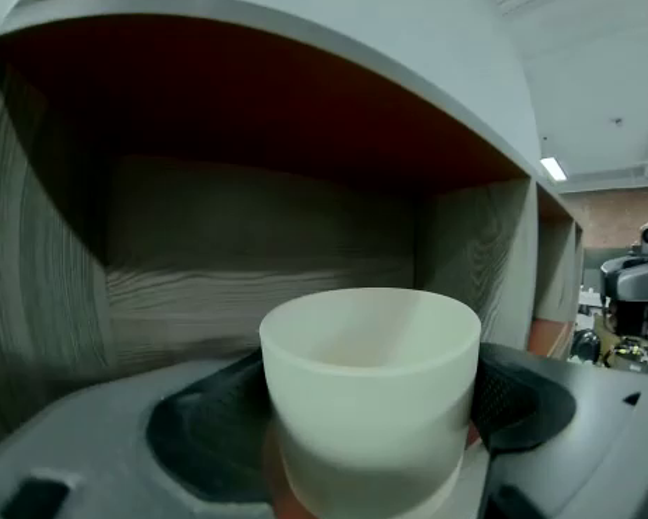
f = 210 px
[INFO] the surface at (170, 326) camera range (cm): 15
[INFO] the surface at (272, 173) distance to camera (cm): 17
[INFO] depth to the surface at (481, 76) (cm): 31
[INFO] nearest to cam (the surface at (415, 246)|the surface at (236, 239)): surface at (236, 239)
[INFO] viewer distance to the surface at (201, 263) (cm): 16
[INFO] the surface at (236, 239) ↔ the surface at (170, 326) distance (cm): 9
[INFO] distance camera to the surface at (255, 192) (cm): 17
